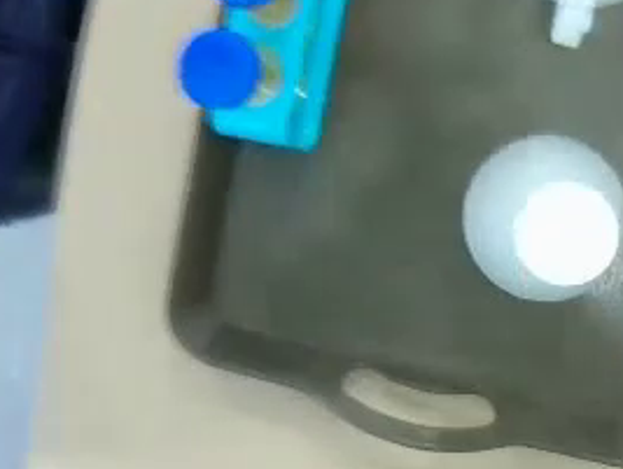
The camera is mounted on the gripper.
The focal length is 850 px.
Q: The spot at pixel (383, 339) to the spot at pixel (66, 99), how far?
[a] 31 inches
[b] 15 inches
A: [b] 15 inches
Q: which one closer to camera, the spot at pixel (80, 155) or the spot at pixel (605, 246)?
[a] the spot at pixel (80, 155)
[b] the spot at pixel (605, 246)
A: [b] the spot at pixel (605, 246)
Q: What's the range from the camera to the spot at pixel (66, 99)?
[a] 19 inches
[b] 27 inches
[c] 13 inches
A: [b] 27 inches
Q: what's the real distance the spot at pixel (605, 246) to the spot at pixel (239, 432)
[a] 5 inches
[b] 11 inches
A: [b] 11 inches
